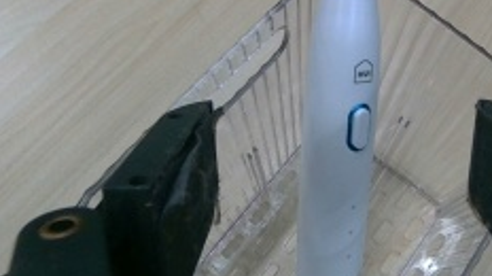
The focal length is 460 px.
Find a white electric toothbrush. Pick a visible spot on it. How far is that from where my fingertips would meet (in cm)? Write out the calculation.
Where the fingertips would meet: pixel (349, 130), depth ~ 11.4 cm
White electric toothbrush: pixel (342, 73), depth ~ 13.8 cm
Forward = object depth - fingertip depth = 13.8 - 11.4 = 2.4 cm
Right of the fingertips ~ 0.0 cm
Down from the fingertips ~ -1.5 cm
Straight-line distance = sqrt(forward**2 + right**2 + down**2) = sqrt(2.4**2 + 0.0**2 + (-1.5)**2) = 2.8 cm
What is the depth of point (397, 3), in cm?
14.5
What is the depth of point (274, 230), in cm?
22.0
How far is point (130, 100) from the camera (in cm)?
25.0
